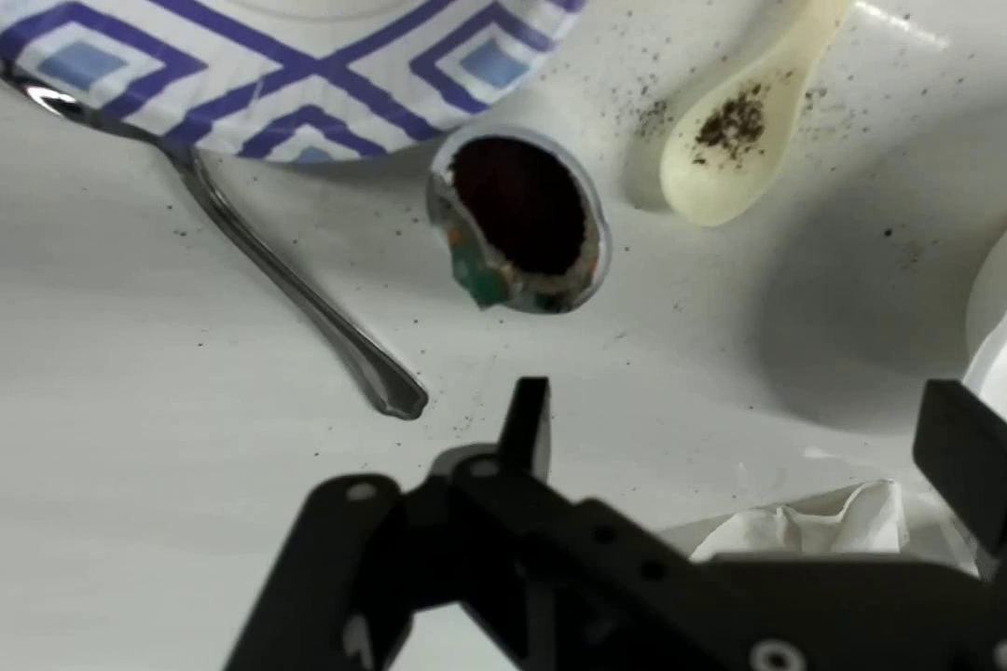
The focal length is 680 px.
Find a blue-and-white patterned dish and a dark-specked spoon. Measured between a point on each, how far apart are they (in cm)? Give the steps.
Blue-and-white patterned dish: at (275, 80), depth ≈ 15.9 cm
Dark-specked spoon: at (392, 388), depth ≈ 26.3 cm
Gap in the image plane ≈ 7.9 cm
Depth gap = 26.3 − 15.9 = 10.4 cm
Straight-line distance = √(gap in the image plane² + depth gap²) = √(7.9² + 10.4²) = 13.1 cm
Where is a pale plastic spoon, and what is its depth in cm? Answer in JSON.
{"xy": [714, 178], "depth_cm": 20.9}
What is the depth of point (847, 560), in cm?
9.7
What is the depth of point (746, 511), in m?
0.34
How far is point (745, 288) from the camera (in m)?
0.24
